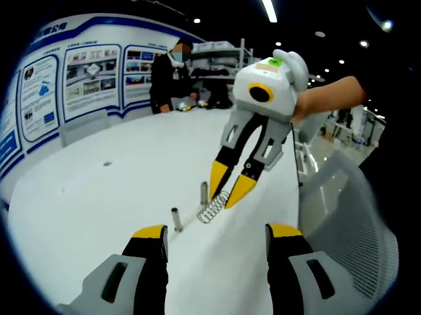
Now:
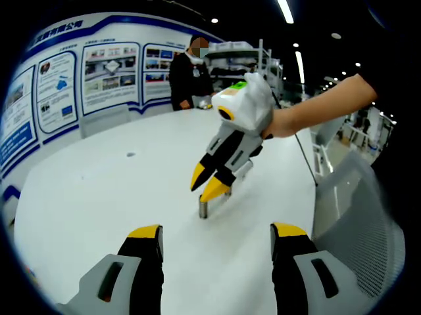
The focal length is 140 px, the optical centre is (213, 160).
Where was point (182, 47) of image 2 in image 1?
[163, 48]
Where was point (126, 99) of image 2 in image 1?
[106, 103]
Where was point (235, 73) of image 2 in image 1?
[215, 73]
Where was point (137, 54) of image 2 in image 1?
[117, 56]
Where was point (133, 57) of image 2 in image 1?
[114, 60]
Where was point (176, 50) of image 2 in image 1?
[157, 51]
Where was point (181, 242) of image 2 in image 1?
hidden
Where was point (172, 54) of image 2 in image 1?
[153, 55]
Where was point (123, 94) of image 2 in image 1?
[103, 98]
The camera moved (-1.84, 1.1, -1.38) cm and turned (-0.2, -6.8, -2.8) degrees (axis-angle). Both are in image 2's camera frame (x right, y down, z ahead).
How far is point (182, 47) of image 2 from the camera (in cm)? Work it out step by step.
Same point in image 1: (163, 48)
Lens distortion: too large to triangulate
Depth by eye: about 201.4 cm
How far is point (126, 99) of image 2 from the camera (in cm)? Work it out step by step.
Same point in image 1: (106, 103)
Lens distortion: too large to triangulate
Depth by eye: about 170.0 cm
